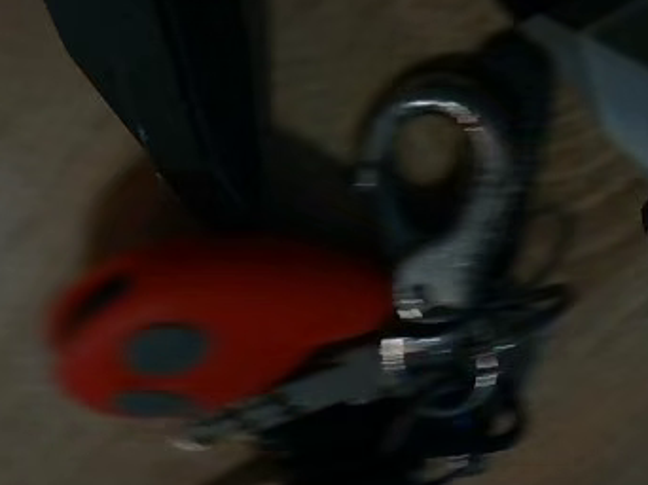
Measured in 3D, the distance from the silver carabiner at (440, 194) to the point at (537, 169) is 1.7 centimetres.
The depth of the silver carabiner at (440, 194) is 11.7 centimetres.
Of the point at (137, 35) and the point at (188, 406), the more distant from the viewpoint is the point at (188, 406).
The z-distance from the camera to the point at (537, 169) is 12.0 centimetres.
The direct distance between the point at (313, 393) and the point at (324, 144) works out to 4.0 centimetres.
